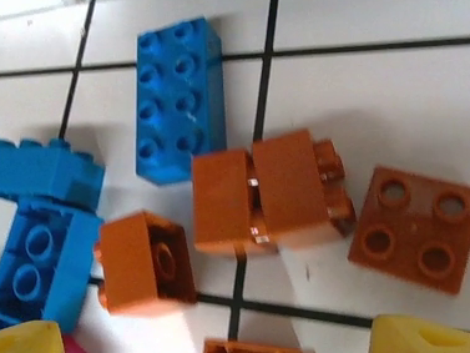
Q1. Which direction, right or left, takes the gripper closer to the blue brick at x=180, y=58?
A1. Left.

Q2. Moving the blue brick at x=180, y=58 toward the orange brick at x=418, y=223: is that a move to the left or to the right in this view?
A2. Right.

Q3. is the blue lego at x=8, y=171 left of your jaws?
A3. Yes.

